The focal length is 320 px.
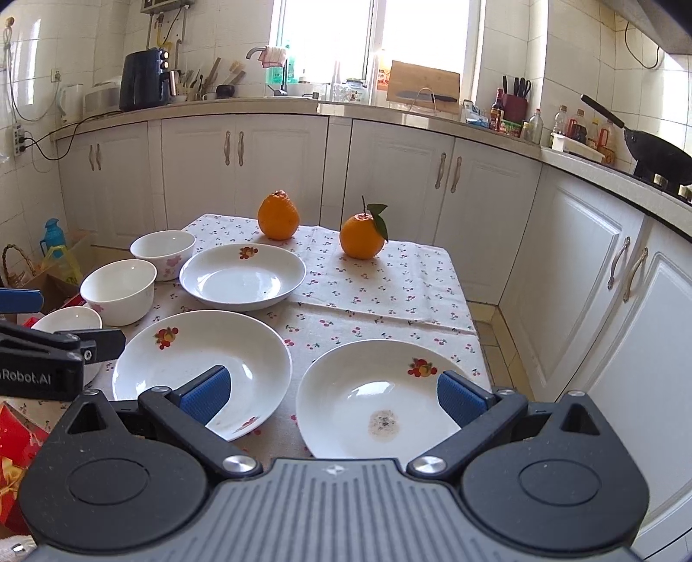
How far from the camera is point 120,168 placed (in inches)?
48.47

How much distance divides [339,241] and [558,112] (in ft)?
4.164

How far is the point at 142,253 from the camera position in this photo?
447 millimetres

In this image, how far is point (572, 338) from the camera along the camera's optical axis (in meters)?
0.736

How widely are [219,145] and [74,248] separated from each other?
102.0cm

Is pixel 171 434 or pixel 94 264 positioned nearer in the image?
pixel 171 434

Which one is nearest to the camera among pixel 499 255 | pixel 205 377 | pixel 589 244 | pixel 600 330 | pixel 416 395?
pixel 205 377

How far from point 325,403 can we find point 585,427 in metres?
0.254

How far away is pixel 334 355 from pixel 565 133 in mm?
1468

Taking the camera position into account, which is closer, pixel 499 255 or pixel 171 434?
pixel 171 434

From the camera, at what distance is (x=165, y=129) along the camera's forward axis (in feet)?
3.672

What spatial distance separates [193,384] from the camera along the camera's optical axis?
0.103m

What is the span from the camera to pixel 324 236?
0.653m

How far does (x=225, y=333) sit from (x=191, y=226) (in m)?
0.399

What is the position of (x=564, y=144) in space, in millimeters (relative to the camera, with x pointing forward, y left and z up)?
(913, -889, 593)

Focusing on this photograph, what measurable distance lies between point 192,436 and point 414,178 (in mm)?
1205

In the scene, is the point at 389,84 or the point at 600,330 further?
the point at 389,84

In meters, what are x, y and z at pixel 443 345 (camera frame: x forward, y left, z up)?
(0.398, -0.140, -0.063)

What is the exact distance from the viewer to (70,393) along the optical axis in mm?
98

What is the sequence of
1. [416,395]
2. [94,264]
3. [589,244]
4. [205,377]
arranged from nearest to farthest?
1. [205,377]
2. [416,395]
3. [589,244]
4. [94,264]

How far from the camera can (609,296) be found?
1.936ft

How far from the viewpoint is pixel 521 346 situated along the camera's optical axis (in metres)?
1.055

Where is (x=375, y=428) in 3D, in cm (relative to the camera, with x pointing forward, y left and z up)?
(27.9, -3.7, -12.1)
